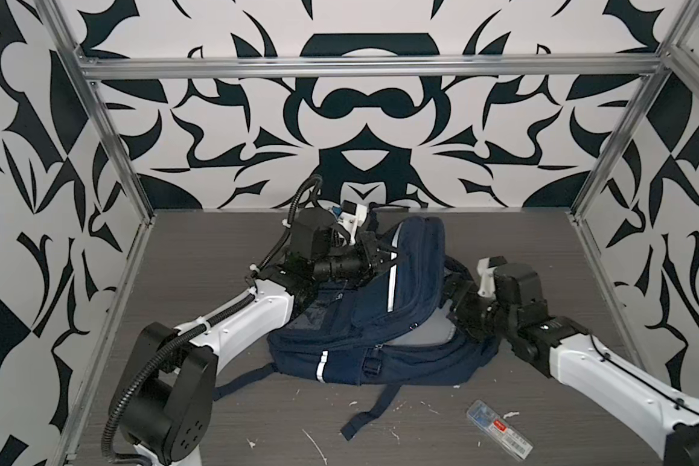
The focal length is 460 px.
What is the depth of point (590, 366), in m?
0.56
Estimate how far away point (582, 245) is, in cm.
121.3
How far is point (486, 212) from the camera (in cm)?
125.7
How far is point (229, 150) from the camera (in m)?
1.15
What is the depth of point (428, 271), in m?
0.81
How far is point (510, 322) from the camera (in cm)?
67.7
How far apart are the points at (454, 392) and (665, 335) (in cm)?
46.2
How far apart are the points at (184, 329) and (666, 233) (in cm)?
96.8
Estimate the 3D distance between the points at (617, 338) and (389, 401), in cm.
53.8
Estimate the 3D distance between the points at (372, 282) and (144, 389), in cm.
41.8
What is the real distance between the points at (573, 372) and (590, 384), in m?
0.03
